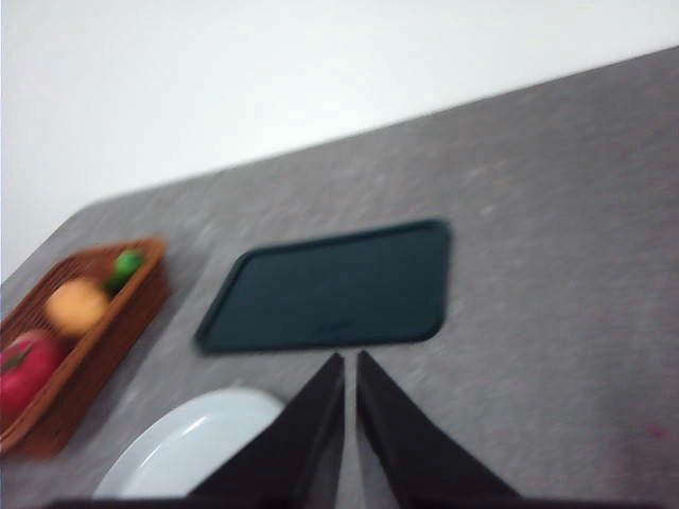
<question>Estimate the gripper-frame move that brings the fingertips to the white plate seen at x=185, y=451. Give it in millimeters. A rough figure will do. Answer in JSON. Count right and down and forward as positive.</question>
<answer>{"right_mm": -135, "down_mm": 225, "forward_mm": 208}</answer>
<question>Can you tell me the distance from the gripper's fingers to the black tray seen at x=329, y=287 in millimeters? A rough figure will do. Answer in JSON.</question>
<answer>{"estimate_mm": 367}</answer>
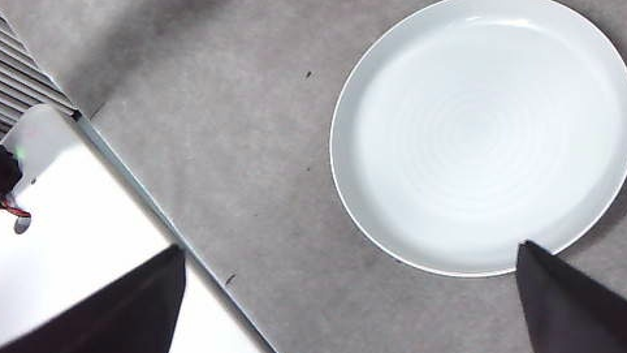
<question>Can you tell me the distance from the gripper's fingers to the white plate seen at x=484, y=130 in millimeters? A rough figure will do. Answer in JSON.</question>
<answer>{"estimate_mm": 257}</answer>
